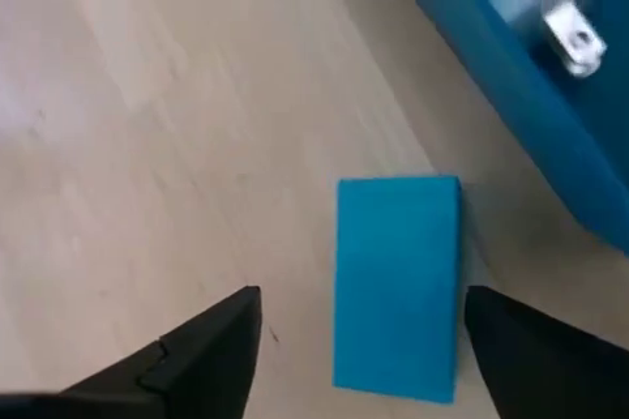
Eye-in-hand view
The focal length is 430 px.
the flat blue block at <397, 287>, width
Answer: Somewhere near 1.3 inches.
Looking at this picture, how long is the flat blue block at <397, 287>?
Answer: It's 2.3 inches long.
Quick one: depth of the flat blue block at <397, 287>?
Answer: It's 4.5 inches away.
